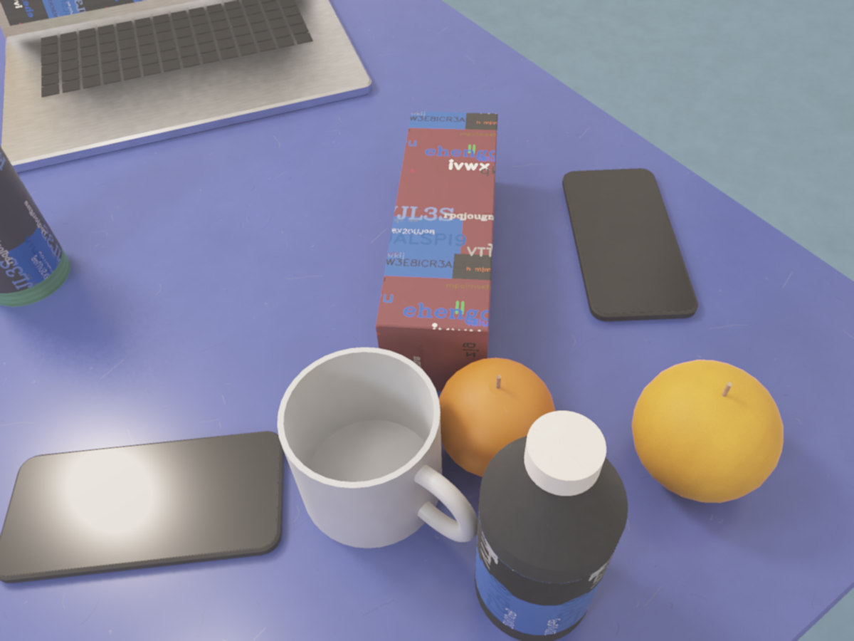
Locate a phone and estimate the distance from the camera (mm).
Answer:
(144, 506), 421 mm

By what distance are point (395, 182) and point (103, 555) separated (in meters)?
0.355

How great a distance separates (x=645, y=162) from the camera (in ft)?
2.012

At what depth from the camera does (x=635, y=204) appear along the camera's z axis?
0.569m

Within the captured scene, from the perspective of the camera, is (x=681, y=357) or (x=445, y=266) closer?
(x=445, y=266)

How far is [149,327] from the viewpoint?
51.6cm

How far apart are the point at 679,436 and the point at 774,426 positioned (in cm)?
5.1

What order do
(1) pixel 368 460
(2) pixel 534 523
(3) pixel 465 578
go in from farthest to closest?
(1) pixel 368 460, (3) pixel 465 578, (2) pixel 534 523

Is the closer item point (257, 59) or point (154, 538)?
point (154, 538)

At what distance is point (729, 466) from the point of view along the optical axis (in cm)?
37.2

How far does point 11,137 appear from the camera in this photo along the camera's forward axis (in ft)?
2.106

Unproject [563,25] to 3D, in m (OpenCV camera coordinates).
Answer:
(0.371, -0.804, 1.962)

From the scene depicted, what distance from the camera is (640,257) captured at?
53.3 cm

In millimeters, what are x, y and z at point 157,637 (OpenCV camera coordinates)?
(-143, 168, 383)

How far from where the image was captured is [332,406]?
432 millimetres

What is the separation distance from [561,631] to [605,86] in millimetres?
1636

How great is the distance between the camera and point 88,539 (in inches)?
16.14

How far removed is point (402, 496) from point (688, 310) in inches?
9.96
